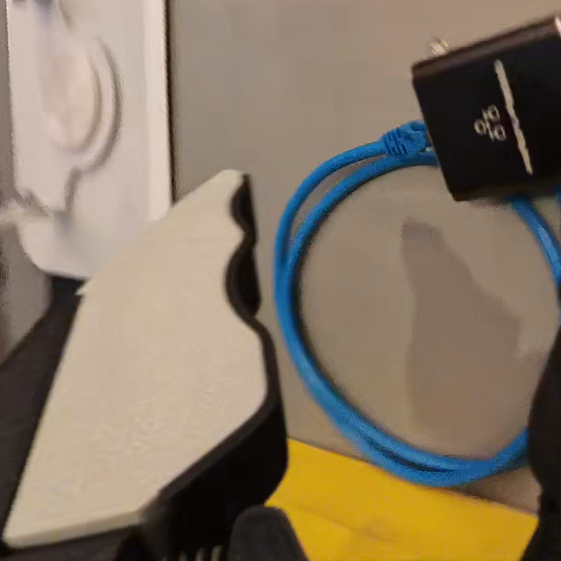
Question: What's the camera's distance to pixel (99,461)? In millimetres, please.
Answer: The depth is 75 mm.

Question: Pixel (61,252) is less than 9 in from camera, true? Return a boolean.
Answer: False

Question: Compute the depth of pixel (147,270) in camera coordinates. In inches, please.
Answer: Somewhere near 4.0 in.

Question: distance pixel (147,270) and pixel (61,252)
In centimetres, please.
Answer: ~35.5 cm

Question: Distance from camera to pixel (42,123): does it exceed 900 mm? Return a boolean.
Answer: False

